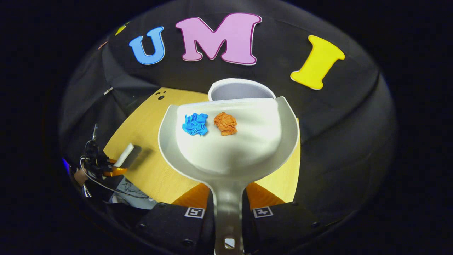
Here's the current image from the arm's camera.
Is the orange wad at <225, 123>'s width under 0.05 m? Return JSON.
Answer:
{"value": true}
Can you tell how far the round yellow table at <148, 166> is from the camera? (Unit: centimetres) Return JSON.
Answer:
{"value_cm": 29.1}
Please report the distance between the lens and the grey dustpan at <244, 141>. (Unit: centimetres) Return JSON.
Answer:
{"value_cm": 15.4}
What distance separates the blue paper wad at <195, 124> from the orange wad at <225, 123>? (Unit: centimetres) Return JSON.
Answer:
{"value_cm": 4.6}
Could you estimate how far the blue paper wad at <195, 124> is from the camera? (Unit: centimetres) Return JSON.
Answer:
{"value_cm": 16.4}
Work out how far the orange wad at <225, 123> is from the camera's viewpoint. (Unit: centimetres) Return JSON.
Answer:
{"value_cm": 16.0}
